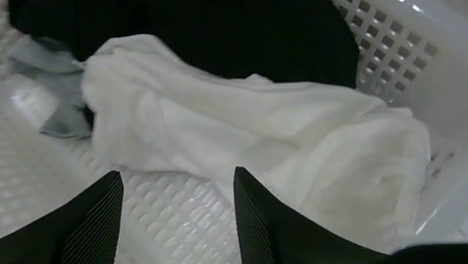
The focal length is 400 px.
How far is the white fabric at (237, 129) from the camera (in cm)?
23.6
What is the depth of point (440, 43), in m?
0.20
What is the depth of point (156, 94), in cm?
26.5
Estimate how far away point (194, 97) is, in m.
0.26
